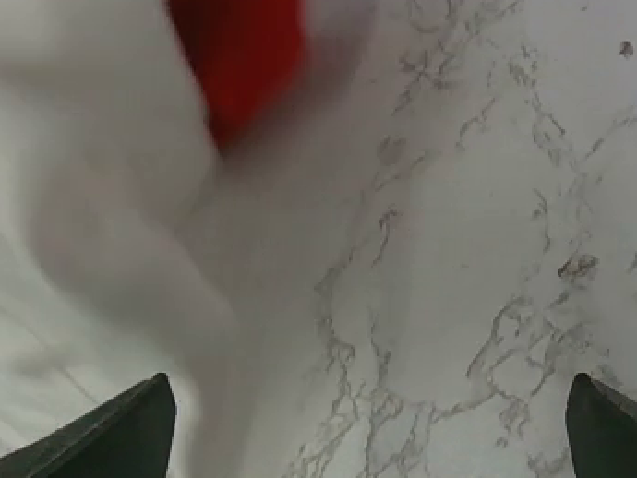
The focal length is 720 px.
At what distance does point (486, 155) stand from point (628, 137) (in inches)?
2.04

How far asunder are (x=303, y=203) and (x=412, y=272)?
0.216 ft

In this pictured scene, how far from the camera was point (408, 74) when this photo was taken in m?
0.31

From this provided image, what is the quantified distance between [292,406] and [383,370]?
4.2 cm

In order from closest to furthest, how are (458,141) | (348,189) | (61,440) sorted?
(61,440) → (458,141) → (348,189)

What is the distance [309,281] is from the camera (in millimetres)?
298

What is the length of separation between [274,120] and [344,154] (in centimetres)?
4.8

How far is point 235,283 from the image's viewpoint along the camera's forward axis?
1.053ft

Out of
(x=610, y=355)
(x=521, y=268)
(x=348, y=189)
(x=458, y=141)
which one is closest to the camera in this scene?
(x=610, y=355)

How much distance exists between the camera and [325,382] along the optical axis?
275 millimetres

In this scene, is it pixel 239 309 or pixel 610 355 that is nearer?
pixel 610 355

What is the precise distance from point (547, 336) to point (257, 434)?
12.1cm

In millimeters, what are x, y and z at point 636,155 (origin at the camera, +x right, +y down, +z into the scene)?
(108, -28, 239)

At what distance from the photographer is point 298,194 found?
318mm

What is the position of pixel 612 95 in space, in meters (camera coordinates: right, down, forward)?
(0.104, -0.051, 0.252)

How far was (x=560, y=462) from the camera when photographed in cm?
21.6

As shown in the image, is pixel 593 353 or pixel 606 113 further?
pixel 606 113

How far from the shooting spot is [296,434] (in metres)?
0.27

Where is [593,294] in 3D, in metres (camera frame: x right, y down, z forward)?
(0.091, 0.018, 0.230)

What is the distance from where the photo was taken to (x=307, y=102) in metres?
0.34

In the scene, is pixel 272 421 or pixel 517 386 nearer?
pixel 517 386

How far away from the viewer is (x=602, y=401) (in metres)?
0.12

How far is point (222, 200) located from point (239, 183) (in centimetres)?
1.1
